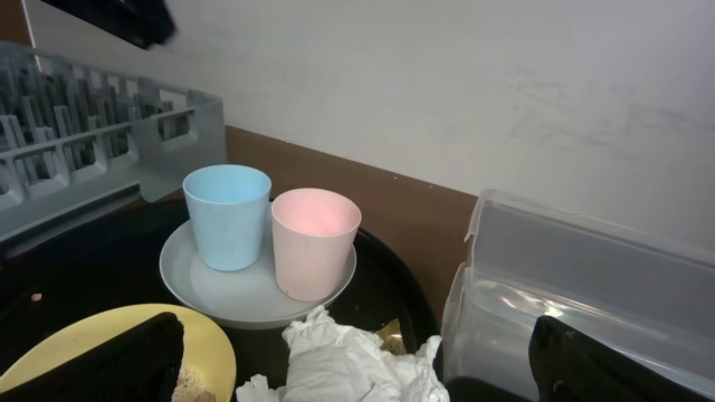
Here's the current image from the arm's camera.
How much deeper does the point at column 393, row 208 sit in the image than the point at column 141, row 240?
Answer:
6.2 inches
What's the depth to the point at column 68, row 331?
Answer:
8.8 inches
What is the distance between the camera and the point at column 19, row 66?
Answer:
24.8 inches
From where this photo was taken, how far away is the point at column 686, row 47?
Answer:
17.4 inches
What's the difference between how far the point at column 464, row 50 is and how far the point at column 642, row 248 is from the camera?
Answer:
7.7 inches
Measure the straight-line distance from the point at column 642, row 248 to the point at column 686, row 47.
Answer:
11.4 inches
